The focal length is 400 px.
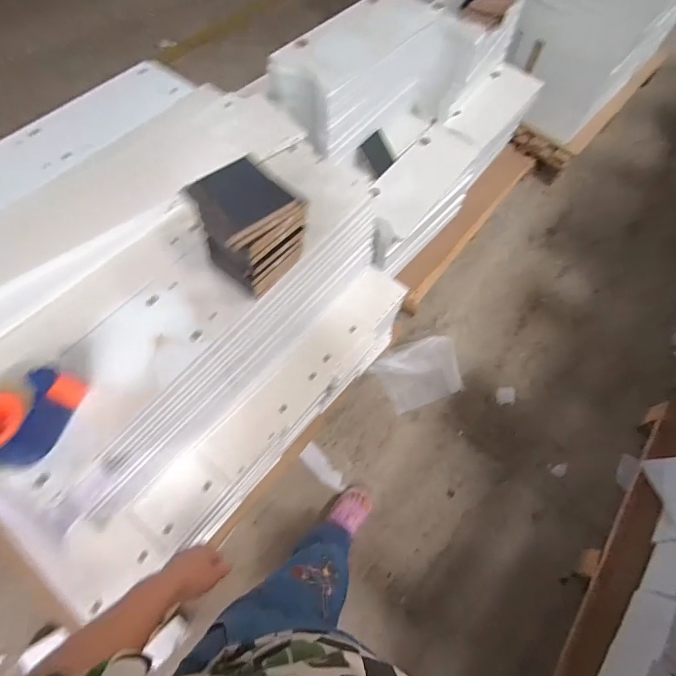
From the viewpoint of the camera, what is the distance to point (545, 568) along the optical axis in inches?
45.93

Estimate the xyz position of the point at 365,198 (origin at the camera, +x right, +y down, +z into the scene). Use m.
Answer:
(0.058, -0.289, 0.829)

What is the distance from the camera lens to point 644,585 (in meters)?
1.048

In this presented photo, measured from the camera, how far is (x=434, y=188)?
53.39 inches

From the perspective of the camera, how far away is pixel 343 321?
102.1 centimetres

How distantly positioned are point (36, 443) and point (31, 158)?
22.59 inches

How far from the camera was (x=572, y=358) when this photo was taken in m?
1.583

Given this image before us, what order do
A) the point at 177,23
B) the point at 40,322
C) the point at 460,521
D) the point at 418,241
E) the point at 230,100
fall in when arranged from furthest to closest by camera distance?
the point at 177,23 → the point at 418,241 → the point at 460,521 → the point at 230,100 → the point at 40,322

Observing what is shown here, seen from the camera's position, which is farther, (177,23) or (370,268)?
(177,23)

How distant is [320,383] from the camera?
0.985m

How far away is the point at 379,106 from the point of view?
1227 millimetres

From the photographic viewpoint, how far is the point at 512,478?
1.297 m

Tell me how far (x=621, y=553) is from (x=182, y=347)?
1.307 meters

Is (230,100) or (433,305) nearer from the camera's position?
(230,100)

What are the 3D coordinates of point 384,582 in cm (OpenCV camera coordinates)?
(13.4, 70.0, 114.5)

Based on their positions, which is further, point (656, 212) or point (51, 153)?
point (656, 212)

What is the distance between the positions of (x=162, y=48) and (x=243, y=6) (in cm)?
49.7

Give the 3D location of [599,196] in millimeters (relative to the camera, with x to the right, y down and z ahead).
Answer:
(1139, -619, 1746)

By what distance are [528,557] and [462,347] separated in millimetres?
729

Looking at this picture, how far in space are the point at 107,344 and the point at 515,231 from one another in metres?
1.634

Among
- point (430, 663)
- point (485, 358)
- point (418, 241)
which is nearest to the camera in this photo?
point (430, 663)

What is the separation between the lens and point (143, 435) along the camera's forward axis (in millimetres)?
642

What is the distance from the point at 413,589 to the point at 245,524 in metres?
0.510
